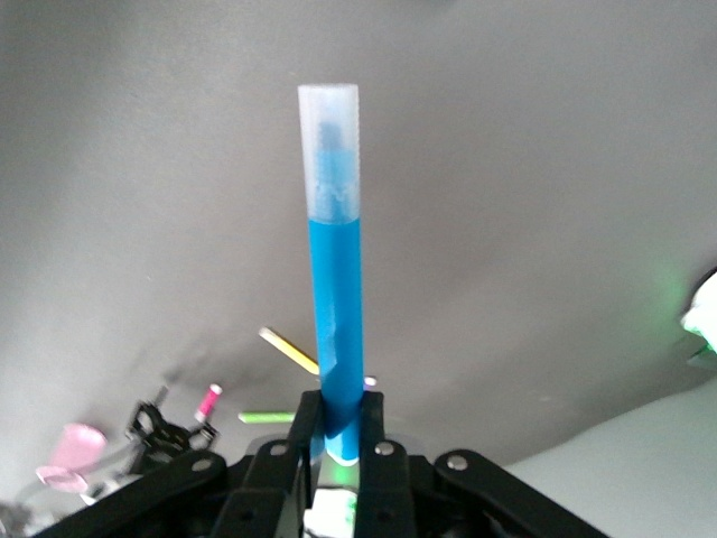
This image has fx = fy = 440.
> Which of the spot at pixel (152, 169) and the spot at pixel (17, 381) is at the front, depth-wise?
Should be the spot at pixel (152, 169).
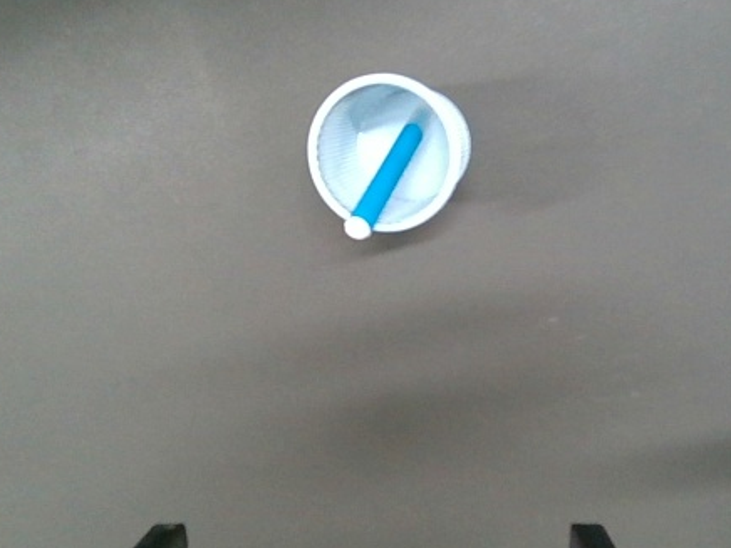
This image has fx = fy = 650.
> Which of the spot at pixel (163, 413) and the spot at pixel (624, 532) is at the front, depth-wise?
Should be the spot at pixel (624, 532).
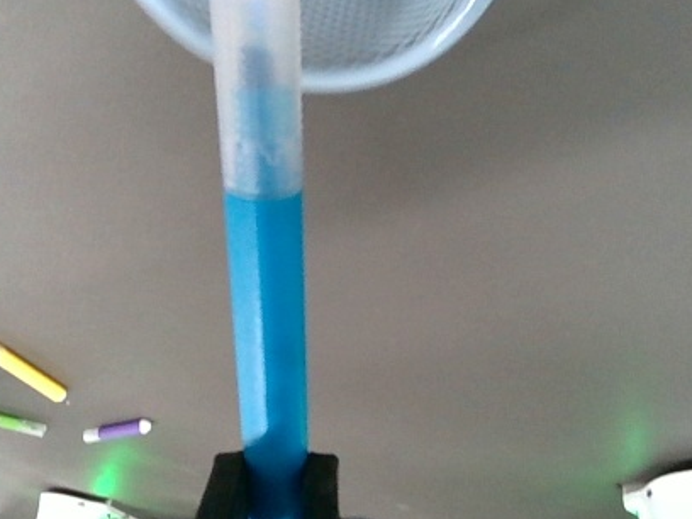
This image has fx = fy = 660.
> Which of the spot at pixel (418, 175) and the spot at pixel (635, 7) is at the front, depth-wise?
Should be the spot at pixel (635, 7).
